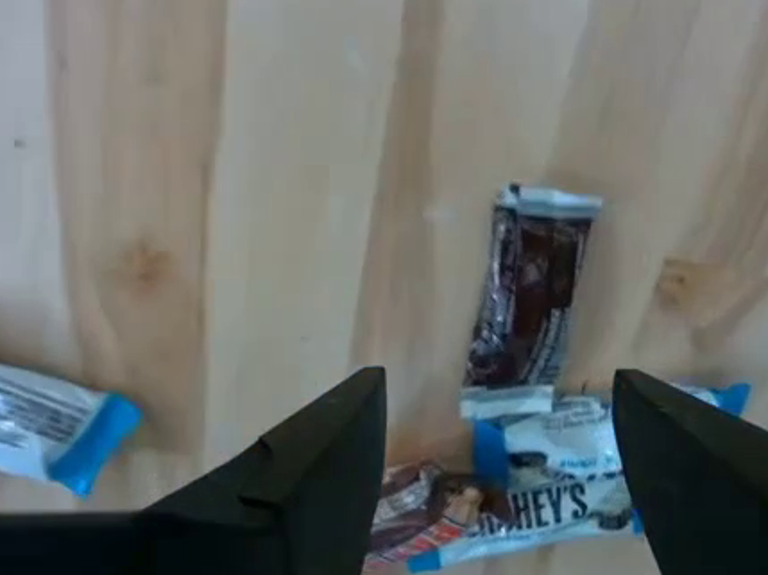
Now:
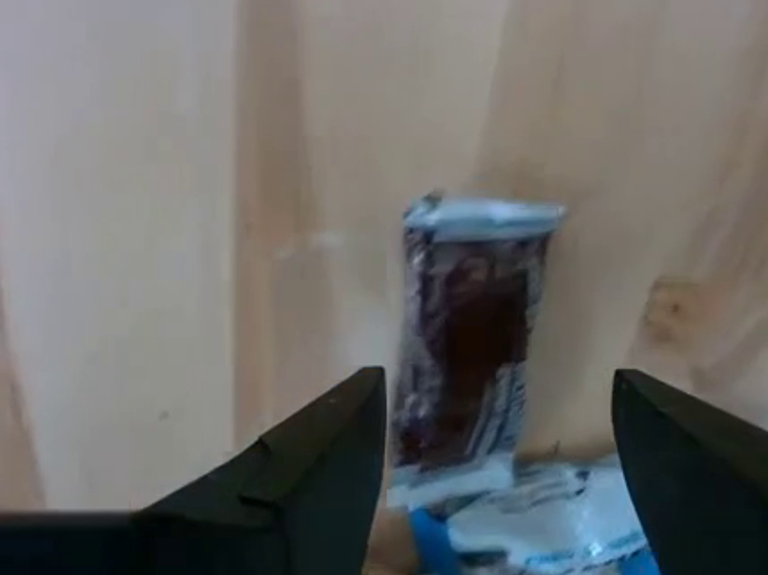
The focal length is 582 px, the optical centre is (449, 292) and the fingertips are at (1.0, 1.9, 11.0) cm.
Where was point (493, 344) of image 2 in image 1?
[548, 293]
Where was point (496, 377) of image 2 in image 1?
[550, 316]
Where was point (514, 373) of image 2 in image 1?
[563, 314]
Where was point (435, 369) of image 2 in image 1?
[505, 309]
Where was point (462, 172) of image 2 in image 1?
[536, 168]
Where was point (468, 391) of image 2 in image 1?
[527, 326]
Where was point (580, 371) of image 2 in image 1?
[610, 321]
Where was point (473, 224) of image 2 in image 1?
[542, 207]
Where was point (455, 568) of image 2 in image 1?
[504, 468]
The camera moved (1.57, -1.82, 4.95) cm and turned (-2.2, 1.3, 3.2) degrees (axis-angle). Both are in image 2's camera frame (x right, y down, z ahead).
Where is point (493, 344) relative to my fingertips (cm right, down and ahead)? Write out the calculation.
In image 1: (548, 293)
Lens distortion: small
Corrected for the turn = (548, 293) rotated by (2.2, -1.3, -3.2) degrees = (534, 266)
Disparity in y = 266 - 344 = -78 px
Pixels from centre = 266 - 292 = -26 px
Depth = (focal length * move down - pixels from centre * move ahead) / disparity = (582 * (-1.82) - (-26) * 4.95) / (-78) = (-1059.24 - (-128.7)) / (-78) = -930.54 / (-78) = 11.9 cm
Right of the camera = (x - centre x) * depth / focal length = (493 - 449) * 11.9 / 582 = 0.9 cm
Down from the camera = (y - centre y) * depth / focal length = (344 - 292) * 11.9 / 582 = 1.1 cm
From the fingertips = (right, down, depth) - fingertips = (0.9, 1.1, 11.9) - (1.0, 1.9, 11.0) = (-0.1, -0.8, 0.9) cm
Between the fingers? maybe
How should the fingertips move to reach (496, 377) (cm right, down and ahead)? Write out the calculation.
In image 1: (550, 316)
Lens distortion: small
Corrected for the turn = (550, 316) rotated by (2.2, -1.3, -3.2) degrees = (537, 288)
Disparity in y = 288 - 377 = -89 px
Pixels from centre = 288 - 292 = -4 px
Depth = (focal length * move down - pixels from centre * move ahead) / disparity = (582 * (-1.82) - (-4) * 4.95) / (-89) = (-1059.24 - (-19.8)) / (-89) = -1039.44 / (-89) = 11.7 cm
Right of the camera = (x - centre x) * depth / focal length = (496 - 449) * 11.7 / 582 = 0.9 cm
Down from the camera = (y - centre y) * depth / focal length = (377 - 292) * 11.7 / 582 = 1.7 cm
From the fingertips = (right, down, depth) - fingertips = (0.9, 1.7, 11.7) - (1.0, 1.9, 11.0) = (-0.1, -0.2, 0.7) cm
Between the fingers? maybe
